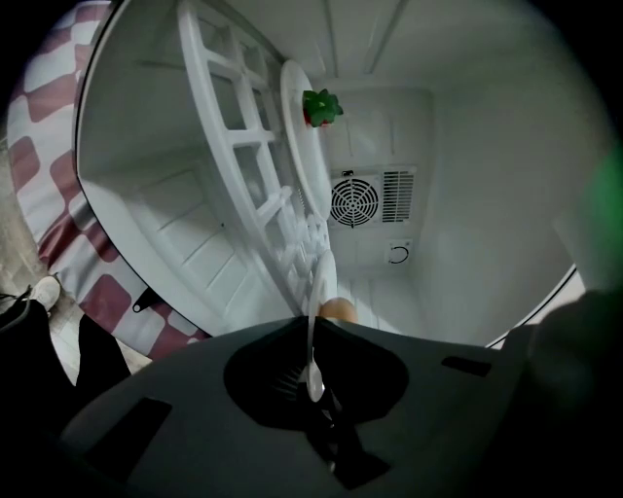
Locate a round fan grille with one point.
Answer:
(355,199)

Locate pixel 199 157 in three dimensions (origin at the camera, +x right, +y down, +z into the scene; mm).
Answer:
(-191, -156, 192)

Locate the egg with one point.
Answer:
[338, 309]

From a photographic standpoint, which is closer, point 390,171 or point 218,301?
point 390,171

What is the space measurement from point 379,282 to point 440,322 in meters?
0.142

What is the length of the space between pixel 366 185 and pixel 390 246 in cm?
13.5

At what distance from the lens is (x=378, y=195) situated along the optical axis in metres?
0.209

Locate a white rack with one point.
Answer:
(248, 185)

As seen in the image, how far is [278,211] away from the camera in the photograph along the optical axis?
0.293 feet

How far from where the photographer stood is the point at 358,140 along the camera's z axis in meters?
0.170

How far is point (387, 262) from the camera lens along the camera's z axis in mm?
290

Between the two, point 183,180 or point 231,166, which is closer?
point 231,166

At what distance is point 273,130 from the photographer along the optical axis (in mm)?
69

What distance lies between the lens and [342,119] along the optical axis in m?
0.156

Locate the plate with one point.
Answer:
(314, 283)

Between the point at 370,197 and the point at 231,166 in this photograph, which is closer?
the point at 231,166

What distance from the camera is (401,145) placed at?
0.524 ft

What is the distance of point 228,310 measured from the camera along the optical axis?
0.261 m

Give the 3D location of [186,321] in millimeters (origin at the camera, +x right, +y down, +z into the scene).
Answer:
(-242, 144, 217)

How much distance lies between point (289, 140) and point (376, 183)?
0.579 feet

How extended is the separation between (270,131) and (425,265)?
292mm
